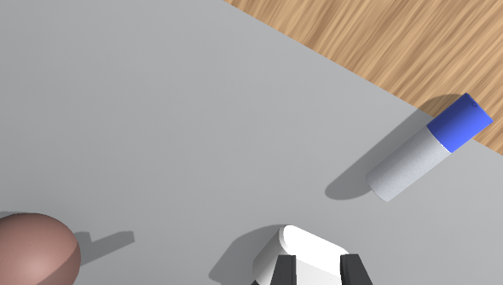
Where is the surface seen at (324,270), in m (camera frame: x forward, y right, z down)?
(0.167, 0.033, 0.057)

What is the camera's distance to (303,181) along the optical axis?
167mm

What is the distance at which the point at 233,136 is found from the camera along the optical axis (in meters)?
0.157

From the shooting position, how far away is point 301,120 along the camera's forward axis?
15.2 cm

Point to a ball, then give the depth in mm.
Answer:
(18, 265), 153 mm

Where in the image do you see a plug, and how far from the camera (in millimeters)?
(310,263), 166 millimeters

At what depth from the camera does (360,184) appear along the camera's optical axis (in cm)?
16.6

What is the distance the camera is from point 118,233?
7.46 inches

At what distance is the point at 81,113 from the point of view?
6.18 inches

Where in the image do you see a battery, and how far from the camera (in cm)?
(428,147), 13.9 cm

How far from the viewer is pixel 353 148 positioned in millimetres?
156

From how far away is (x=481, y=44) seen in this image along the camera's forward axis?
13.1 cm
